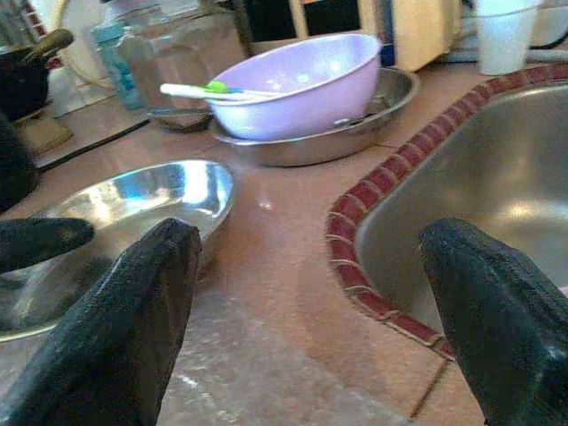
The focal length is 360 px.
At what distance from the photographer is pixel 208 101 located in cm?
27.0

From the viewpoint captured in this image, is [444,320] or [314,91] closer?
[444,320]

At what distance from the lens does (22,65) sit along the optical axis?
467 millimetres

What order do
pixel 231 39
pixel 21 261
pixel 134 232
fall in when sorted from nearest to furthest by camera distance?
pixel 21 261
pixel 134 232
pixel 231 39

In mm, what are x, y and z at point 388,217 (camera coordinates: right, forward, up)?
(71, 244, -3)

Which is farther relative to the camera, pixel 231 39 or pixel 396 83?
pixel 231 39

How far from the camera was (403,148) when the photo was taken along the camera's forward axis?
269mm

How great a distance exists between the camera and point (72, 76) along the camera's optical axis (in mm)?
707

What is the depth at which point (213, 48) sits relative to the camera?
0.387 meters

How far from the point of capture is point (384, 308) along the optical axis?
15.6cm

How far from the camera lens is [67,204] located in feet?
0.774

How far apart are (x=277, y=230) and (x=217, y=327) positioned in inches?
2.84

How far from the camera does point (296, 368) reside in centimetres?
14.0

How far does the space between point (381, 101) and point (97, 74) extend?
2.022ft

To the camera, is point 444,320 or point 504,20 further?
point 504,20

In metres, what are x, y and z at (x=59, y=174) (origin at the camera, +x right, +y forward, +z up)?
(-0.263, 0.420, 0.046)

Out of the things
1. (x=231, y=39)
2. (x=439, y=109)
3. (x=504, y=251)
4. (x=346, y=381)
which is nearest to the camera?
(x=504, y=251)

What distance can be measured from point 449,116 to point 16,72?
520mm

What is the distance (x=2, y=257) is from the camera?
19.3cm

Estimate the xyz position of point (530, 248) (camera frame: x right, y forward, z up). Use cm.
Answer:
(24.3, 35.3, -3.5)

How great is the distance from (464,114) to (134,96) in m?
0.506

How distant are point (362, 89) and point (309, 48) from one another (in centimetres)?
10.9

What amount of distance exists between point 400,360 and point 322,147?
0.530 feet
